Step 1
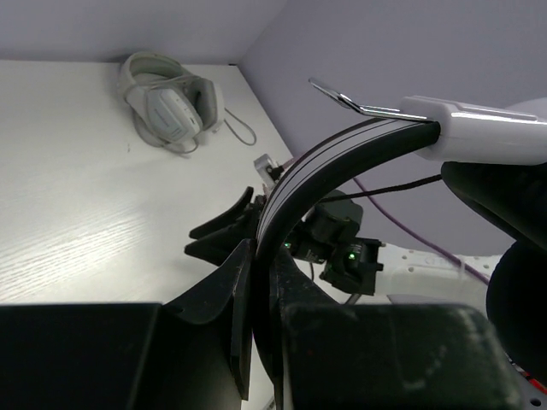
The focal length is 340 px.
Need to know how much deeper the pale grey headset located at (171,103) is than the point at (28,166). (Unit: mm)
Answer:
124 mm.
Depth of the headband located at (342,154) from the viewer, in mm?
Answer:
103 mm.
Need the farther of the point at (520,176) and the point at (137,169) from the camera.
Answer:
The point at (137,169).
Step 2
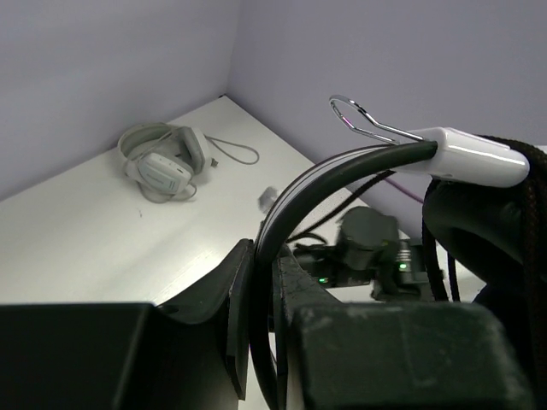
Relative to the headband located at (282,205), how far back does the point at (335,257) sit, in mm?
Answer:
284 mm.
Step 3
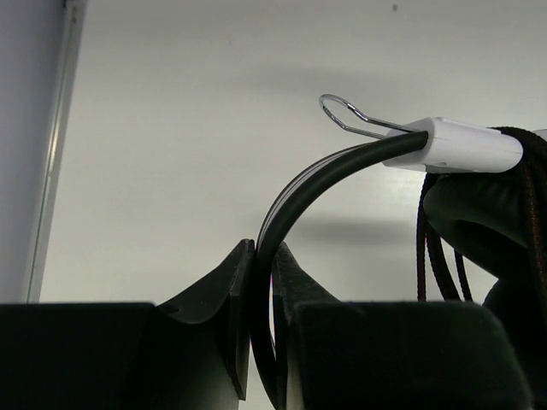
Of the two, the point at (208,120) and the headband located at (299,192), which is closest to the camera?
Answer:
The headband located at (299,192).
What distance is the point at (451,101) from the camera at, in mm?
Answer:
324 mm.
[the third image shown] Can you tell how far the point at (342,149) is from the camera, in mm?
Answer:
342 mm.
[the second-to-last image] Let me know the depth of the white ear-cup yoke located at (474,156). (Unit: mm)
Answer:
118 mm.
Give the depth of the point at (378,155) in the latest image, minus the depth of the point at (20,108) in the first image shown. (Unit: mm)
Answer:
-385 mm.
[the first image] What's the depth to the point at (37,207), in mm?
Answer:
460 mm.
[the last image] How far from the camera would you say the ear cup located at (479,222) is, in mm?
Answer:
133 mm.
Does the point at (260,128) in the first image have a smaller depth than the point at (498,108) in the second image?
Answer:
No.
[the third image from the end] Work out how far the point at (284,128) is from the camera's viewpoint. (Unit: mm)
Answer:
954 mm.
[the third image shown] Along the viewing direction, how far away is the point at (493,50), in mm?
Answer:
320 mm.
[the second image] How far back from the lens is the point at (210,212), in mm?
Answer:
759 mm.
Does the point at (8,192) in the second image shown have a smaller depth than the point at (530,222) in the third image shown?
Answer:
No.
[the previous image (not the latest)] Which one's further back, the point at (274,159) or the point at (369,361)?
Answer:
The point at (274,159).
